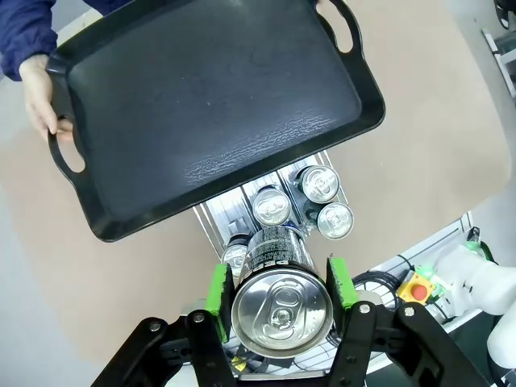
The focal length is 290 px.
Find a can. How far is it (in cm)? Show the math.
Pixel: (318, 181)
Opposite edges: (305, 168), (333, 197)
Apparent size = √((333 - 305)² + (197 - 168)²) = 40 px
Physical size ≈ 5.4 cm
Depth = focal length × physical size / apparent size = 290 × 5.4 / 40 = 39.1 cm
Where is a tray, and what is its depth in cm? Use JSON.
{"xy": [189, 97], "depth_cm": 33.2}
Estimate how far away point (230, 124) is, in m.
0.337
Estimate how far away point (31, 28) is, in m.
0.264
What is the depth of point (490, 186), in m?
0.519
